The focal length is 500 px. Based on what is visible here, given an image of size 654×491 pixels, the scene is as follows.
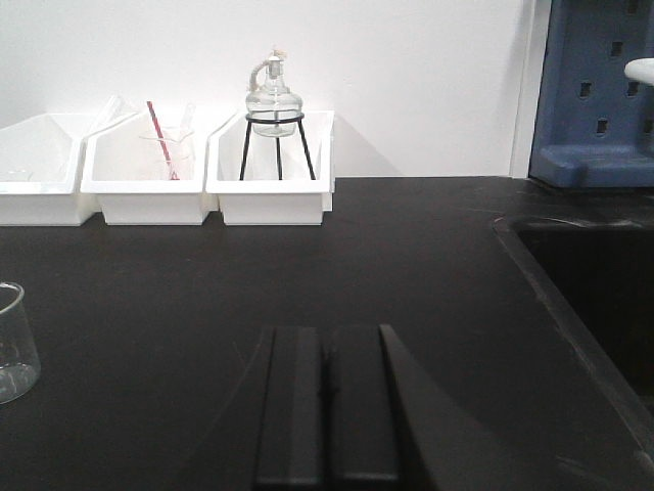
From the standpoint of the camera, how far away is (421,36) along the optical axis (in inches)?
30.04

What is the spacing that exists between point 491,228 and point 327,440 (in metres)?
0.620

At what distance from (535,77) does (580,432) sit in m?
0.593

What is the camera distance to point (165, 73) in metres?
0.783

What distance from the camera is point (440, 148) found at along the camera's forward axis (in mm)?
844

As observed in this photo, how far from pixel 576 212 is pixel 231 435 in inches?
28.44

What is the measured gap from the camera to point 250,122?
0.669m

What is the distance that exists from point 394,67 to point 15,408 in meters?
0.651

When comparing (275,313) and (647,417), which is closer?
(647,417)

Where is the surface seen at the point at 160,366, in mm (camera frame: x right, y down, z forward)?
(-134, 112, 414)

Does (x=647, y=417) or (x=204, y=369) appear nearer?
(x=647, y=417)

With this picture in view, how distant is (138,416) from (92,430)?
3.0cm

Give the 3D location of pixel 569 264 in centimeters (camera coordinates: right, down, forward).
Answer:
(28.3, 4.1, 59.2)

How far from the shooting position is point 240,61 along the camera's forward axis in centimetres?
77.5

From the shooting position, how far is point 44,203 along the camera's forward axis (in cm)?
64.8

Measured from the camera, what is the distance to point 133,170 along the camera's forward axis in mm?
738

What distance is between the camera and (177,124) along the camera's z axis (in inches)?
31.06

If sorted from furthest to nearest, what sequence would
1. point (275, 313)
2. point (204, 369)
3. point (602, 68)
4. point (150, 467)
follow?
point (602, 68) → point (275, 313) → point (204, 369) → point (150, 467)

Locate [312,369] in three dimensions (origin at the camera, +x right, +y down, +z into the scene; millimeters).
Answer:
(-3, 27, 96)

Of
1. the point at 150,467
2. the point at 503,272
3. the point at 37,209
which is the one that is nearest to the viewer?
the point at 150,467

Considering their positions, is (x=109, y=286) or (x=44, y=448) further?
(x=109, y=286)

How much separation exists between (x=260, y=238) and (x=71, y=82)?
42.5cm

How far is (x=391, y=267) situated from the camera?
564 millimetres
